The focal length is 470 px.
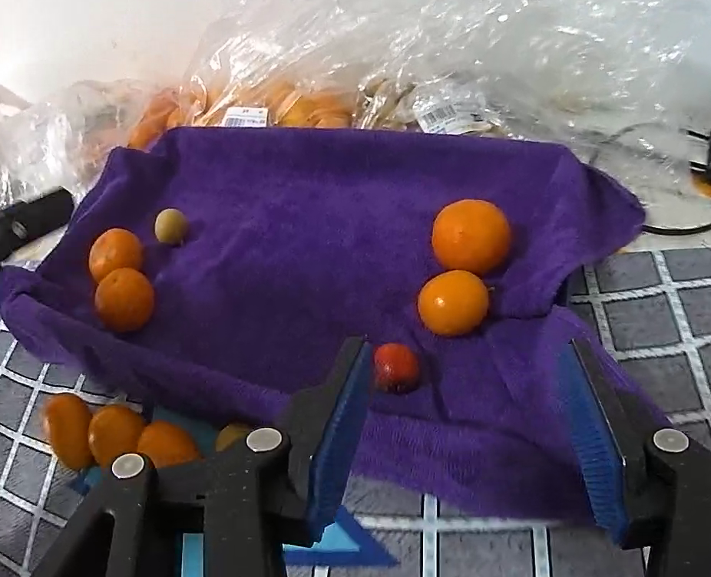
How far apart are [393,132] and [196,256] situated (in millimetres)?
158

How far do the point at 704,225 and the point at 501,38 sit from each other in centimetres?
20.5

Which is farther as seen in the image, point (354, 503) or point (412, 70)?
point (412, 70)

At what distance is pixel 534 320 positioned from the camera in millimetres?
213

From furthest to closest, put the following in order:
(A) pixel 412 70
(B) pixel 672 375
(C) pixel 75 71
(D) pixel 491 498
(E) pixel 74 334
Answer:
1. (C) pixel 75 71
2. (A) pixel 412 70
3. (E) pixel 74 334
4. (B) pixel 672 375
5. (D) pixel 491 498

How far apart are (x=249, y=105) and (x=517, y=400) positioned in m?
0.325

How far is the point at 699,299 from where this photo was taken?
201 mm

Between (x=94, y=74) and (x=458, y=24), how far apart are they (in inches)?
18.66

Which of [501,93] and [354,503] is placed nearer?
[354,503]

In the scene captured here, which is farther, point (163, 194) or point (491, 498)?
point (163, 194)

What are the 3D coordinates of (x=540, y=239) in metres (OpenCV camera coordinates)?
(0.099, -0.026, 0.239)

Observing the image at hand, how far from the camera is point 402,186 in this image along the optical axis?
0.313m

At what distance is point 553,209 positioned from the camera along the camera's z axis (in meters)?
0.241

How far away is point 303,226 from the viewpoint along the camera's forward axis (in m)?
0.306

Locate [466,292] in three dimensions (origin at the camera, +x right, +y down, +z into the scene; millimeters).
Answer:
(50, 2, 211)

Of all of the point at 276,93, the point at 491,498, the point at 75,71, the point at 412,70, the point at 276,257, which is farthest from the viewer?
the point at 75,71

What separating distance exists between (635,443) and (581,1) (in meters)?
0.329

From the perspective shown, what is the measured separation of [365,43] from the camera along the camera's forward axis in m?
0.366

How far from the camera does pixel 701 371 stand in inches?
6.96

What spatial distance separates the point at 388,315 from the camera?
0.789ft

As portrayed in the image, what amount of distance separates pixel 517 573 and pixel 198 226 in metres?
0.288

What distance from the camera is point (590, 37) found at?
287 mm

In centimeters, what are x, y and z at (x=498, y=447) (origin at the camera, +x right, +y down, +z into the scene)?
(4.6, 5.6, 15.1)
